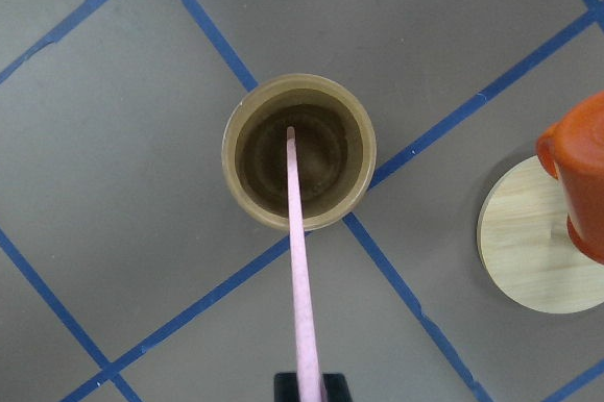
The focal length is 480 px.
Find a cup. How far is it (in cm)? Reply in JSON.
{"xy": [339, 153], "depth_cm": 35.9}
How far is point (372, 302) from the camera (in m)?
0.391
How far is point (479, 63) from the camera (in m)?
0.364
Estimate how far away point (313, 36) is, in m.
0.367
